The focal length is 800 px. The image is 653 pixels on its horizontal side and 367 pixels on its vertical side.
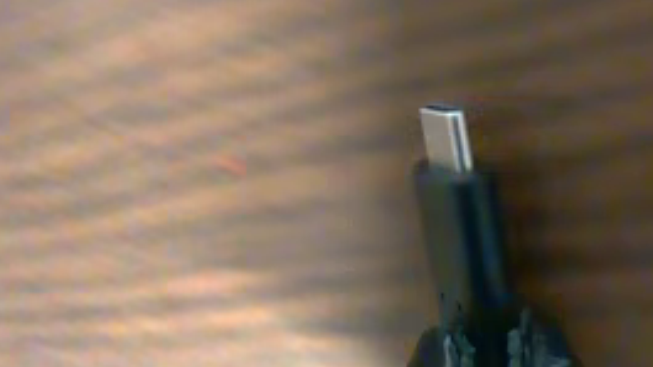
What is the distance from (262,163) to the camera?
0.366 feet

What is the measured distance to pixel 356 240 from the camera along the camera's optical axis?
0.350ft

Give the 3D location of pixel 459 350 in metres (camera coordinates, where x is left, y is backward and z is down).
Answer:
(-0.015, -0.091, 0.019)

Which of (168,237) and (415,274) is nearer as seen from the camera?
(415,274)

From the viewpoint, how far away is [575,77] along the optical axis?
0.283 feet

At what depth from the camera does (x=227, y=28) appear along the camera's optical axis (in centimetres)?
10.9

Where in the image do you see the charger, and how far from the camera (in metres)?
[464,217], 0.091 metres

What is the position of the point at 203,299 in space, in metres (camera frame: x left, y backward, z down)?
(0.017, -0.123, 0.016)

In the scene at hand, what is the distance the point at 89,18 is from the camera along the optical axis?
0.121m

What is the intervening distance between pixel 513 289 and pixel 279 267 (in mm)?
35

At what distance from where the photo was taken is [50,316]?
0.140 meters

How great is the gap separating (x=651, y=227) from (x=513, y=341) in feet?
0.066

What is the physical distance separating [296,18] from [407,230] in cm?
3.1

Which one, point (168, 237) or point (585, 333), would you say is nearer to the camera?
point (585, 333)

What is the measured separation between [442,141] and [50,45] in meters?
0.066

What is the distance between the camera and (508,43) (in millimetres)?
89

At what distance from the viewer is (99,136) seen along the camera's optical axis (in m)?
0.126

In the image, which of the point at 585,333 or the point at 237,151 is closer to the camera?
the point at 585,333
